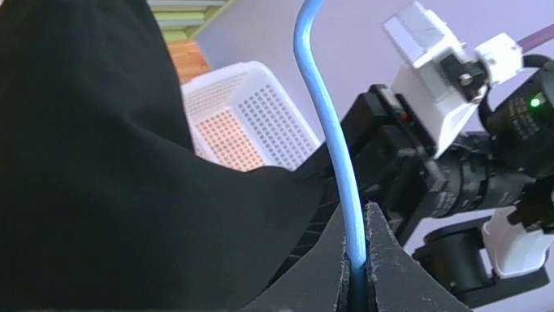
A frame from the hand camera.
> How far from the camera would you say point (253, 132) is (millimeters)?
It's roughly 1062 millimeters from the lens.
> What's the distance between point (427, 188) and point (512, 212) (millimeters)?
It comes to 195 millimeters.
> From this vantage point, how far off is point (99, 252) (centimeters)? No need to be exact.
It's 22 centimeters away.
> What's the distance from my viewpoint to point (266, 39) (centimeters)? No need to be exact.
About 103 centimeters from the camera.
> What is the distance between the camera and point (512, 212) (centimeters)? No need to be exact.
Roughly 44 centimeters.
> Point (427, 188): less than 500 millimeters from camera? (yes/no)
yes
